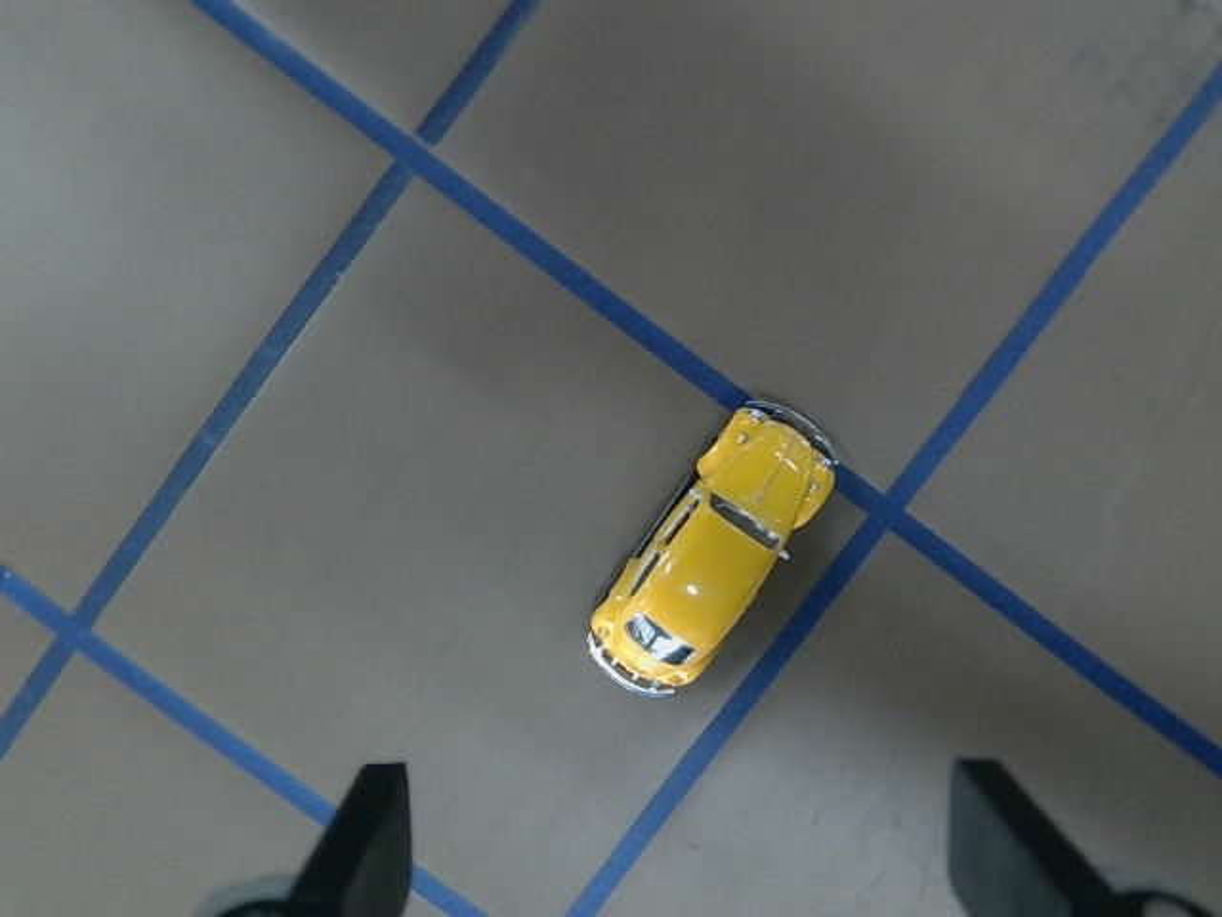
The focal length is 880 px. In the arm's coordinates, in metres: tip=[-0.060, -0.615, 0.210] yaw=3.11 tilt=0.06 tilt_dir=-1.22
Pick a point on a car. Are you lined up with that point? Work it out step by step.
Car: pixel (760, 482)
Spot straight below the gripper: (660, 596)
Error right in the image: about 0.039 m
Error up in the image: about 0.041 m
Image right, in the arm's axes = (cos(yaw), sin(yaw)) = (cos(3.11), sin(3.11)) = (-1.000, 0.032)
Image up, in the arm's axes = (-sin(yaw), cos(yaw)) = (-0.032, -1.000)
Move = error right * image right + error up * image up = 0.039 * (-1.000, 0.032) + 0.041 * (-0.032, -1.000) = (-0.040, -0.040) m
Target = tip + move = (-0.060, -0.615) + (-0.040, -0.040) = (-0.100, -0.655) m
Length of the move = sqrt((-0.040)^2 + (-0.040)^2) = 0.057 m
Lined up (within 0.02 m)? 0.057 >= 0.02, so no
